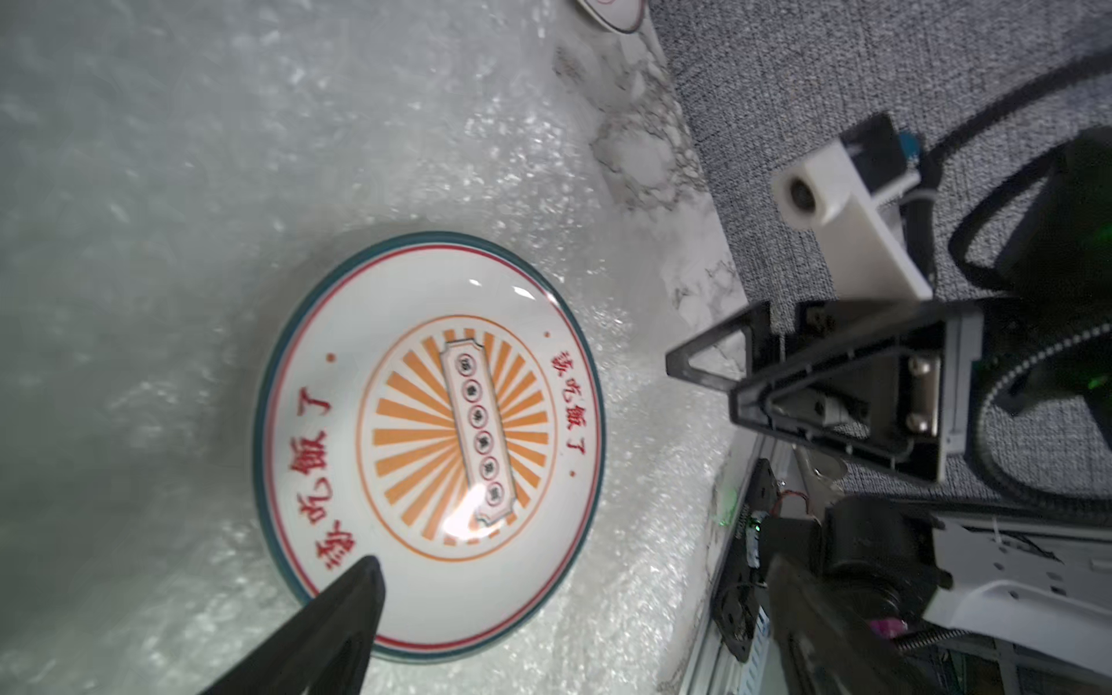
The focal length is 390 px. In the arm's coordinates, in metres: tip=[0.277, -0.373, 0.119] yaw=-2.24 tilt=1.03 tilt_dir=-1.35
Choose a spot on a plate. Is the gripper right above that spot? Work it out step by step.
Plate: at (430, 428)
Where the gripper would land: (386, 525)
Offset right in the image ≈ 0.016 m
Offset up in the image ≈ 0.038 m
Image right, in the arm's axes = (cos(yaw), sin(yaw)) = (cos(-2.24), sin(-2.24)) = (-0.620, -0.784)
Image up, in the arm's axes = (-sin(yaw), cos(yaw)) = (0.784, -0.620)
Move = offset right * image right + offset up * image up = 0.016 * (-0.620, -0.784) + 0.038 * (0.784, -0.620) = (0.020, -0.036) m
Target = tip + move = (0.277, -0.373) + (0.020, -0.036) = (0.297, -0.409) m
Distance to move = sqrt(0.020^2 + (-0.036)^2) = 0.041 m
Lined up (within 0.02 m)? 0.041 >= 0.02, so no
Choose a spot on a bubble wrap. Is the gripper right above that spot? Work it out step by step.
Bubble wrap: at (226, 141)
Where the gripper would land: (386, 525)
Offset right in the image ≈ -0.075 m
Offset up in the image ≈ 0.132 m
Image right, in the arm's axes = (cos(yaw), sin(yaw)) = (cos(-2.24), sin(-2.24)) = (-0.620, -0.784)
Image up, in the arm's axes = (-sin(yaw), cos(yaw)) = (0.784, -0.620)
Move = offset right * image right + offset up * image up = -0.075 * (-0.620, -0.784) + 0.132 * (0.784, -0.620) = (0.150, -0.023) m
Target = tip + move = (0.277, -0.373) + (0.150, -0.023) = (0.427, -0.396) m
Distance to move = sqrt(0.150^2 + (-0.023)^2) = 0.152 m
Lined up (within 0.02 m)? 0.152 >= 0.02, so no
